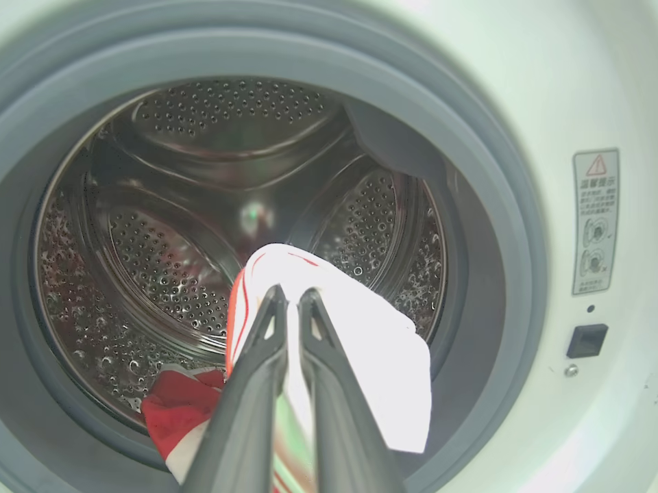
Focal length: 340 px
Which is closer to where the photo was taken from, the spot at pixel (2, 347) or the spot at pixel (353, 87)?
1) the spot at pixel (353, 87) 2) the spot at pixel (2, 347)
1
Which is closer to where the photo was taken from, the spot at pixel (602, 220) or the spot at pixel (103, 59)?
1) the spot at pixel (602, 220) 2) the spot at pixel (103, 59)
2
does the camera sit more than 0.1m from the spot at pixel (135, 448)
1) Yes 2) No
1
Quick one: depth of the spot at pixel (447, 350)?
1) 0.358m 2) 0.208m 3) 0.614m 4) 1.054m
2
